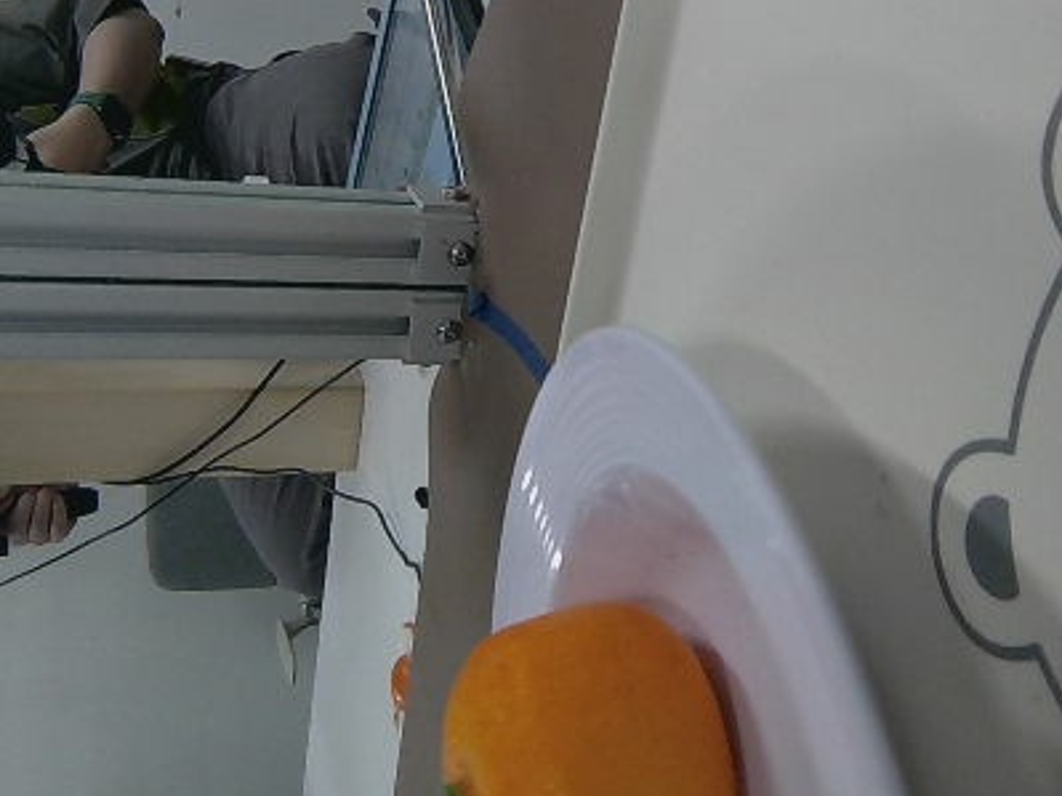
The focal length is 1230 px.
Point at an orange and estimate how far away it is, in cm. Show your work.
Position in the image: (552, 690)
Opposite edges: (445, 737), (727, 737)
Size in pixels = 727 - 445 = 282 px
True size ~ 5.5 cm
Depth = focal length * true size / size in pixels = 1230 * 5.5 / 282 = 24.0 cm
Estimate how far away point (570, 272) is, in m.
0.394
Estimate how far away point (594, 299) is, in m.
0.358
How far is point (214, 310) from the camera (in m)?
0.454
